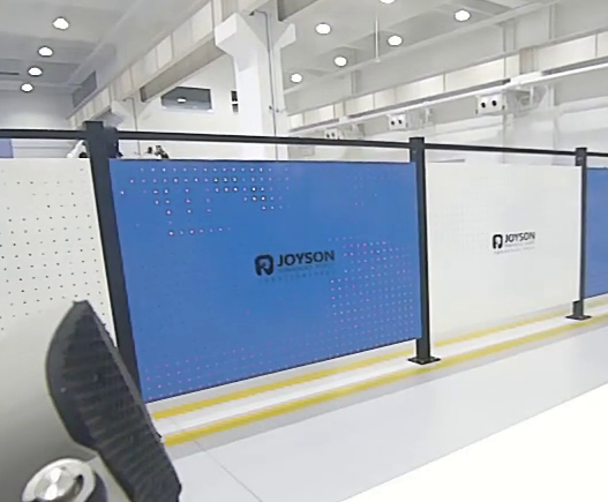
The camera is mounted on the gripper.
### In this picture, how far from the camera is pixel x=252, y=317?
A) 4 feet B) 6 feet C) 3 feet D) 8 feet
D

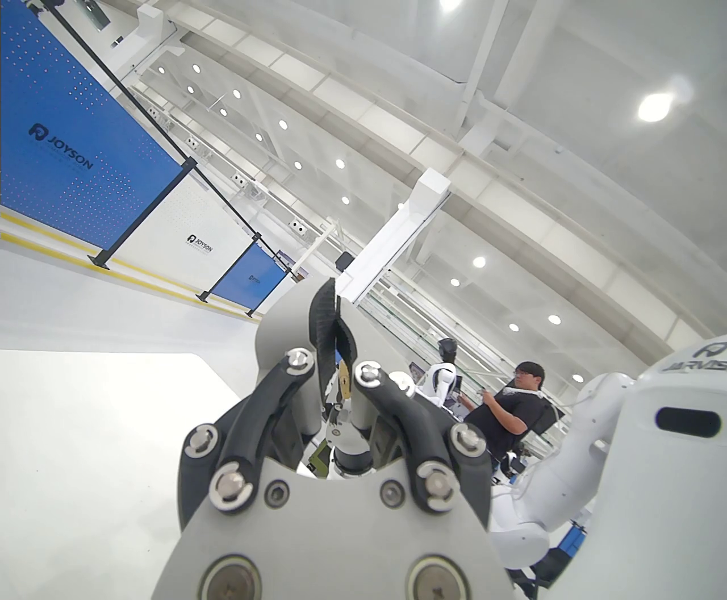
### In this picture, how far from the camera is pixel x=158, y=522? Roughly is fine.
1 foot.

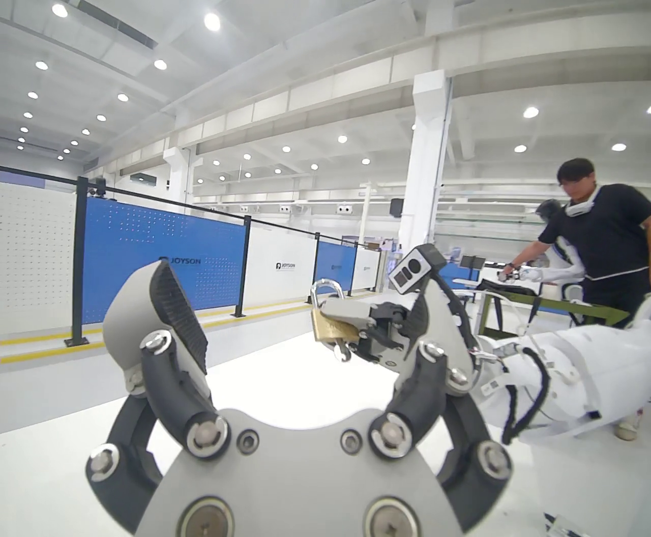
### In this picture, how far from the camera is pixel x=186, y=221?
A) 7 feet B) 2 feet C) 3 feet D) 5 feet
A

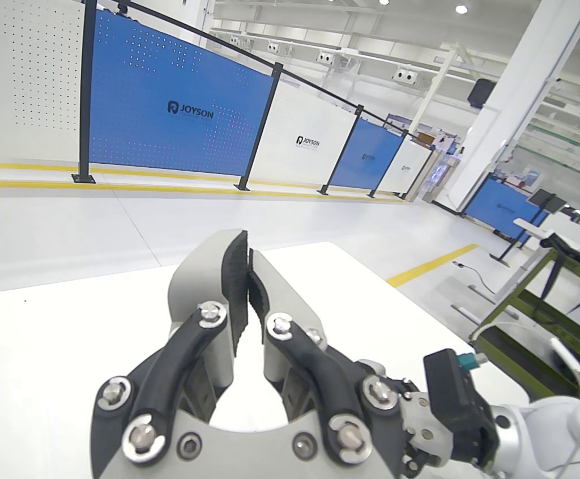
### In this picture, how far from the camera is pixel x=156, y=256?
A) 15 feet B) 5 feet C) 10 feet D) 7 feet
B

